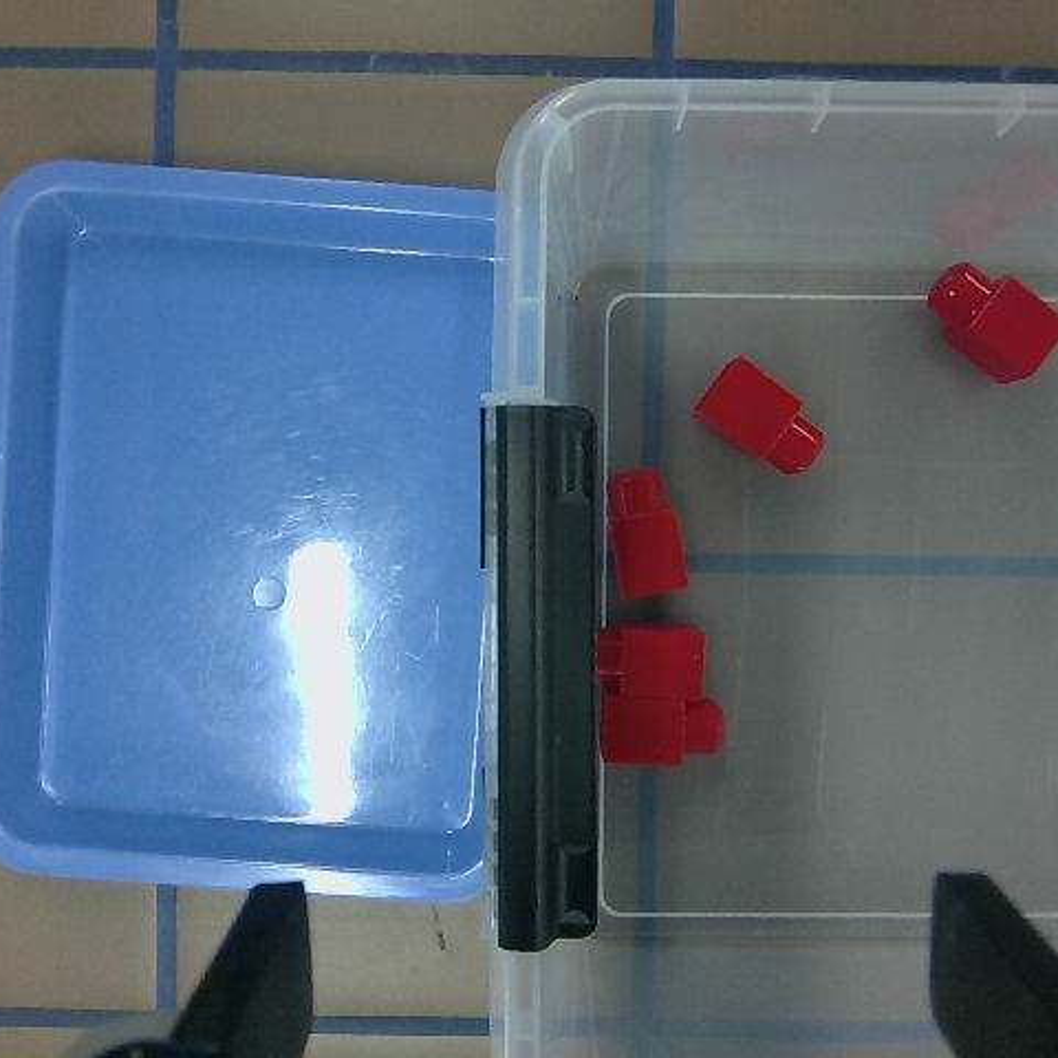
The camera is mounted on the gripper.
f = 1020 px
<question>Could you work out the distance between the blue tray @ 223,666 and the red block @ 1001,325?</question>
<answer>Around 15.8 inches.</answer>
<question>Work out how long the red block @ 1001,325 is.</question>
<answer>2.3 inches or so.</answer>
